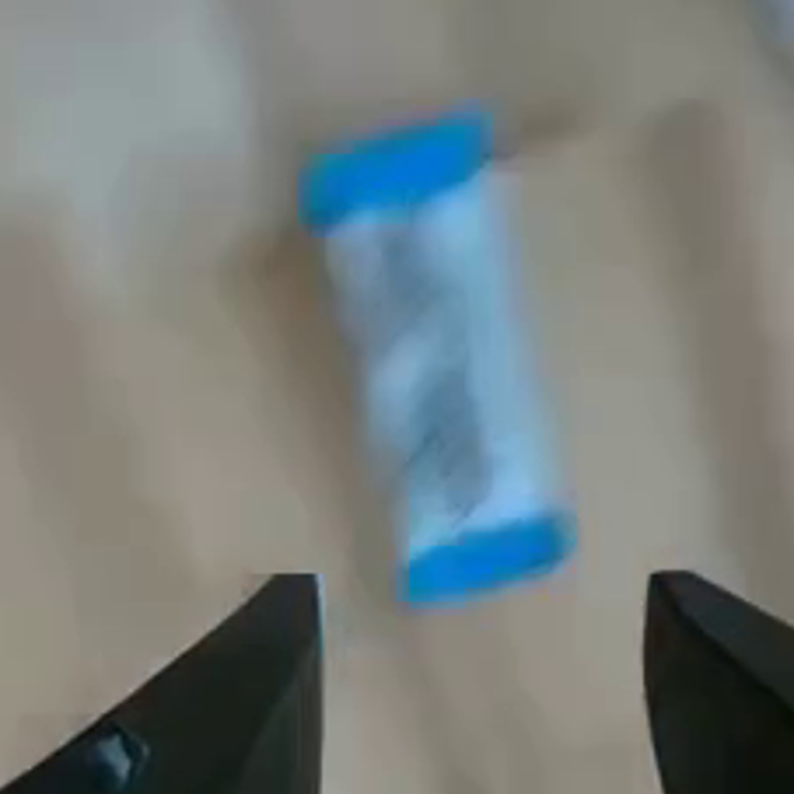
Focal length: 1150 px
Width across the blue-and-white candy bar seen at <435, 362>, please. 1.3 in
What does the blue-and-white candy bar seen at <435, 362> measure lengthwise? 3.7 in
